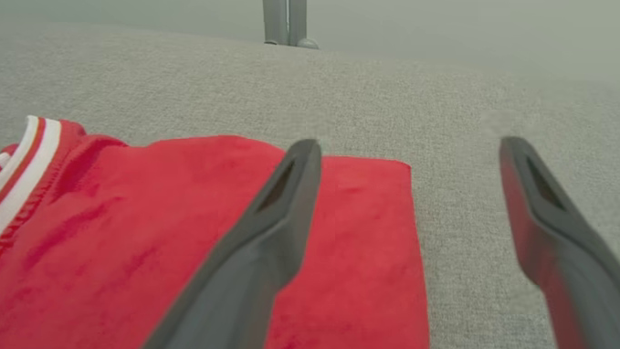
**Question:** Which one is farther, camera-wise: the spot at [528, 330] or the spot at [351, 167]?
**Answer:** the spot at [351, 167]

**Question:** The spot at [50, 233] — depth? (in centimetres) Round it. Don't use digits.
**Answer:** twenty-one centimetres

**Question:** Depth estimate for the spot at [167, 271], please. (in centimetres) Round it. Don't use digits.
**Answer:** twenty centimetres

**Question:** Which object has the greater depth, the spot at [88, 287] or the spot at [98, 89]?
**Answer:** the spot at [98, 89]

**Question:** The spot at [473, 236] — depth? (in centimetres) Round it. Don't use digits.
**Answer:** twenty-five centimetres

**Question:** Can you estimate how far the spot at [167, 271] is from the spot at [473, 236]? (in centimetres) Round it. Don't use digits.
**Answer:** sixteen centimetres

